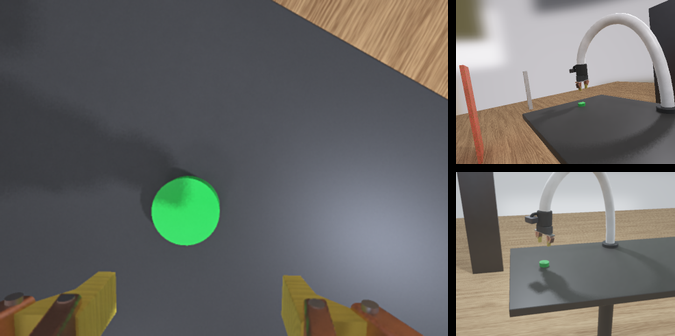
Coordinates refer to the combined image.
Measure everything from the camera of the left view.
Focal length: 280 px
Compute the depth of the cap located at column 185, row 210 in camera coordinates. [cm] About 18.1 centimeters.
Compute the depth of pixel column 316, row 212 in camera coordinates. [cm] About 19.9 centimeters.
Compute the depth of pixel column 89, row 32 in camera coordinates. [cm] About 19.2 centimeters.
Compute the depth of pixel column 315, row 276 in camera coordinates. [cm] About 20.1 centimeters.
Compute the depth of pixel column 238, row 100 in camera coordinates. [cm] About 19.5 centimeters.
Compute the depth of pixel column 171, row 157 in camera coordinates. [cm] About 19.7 centimeters.
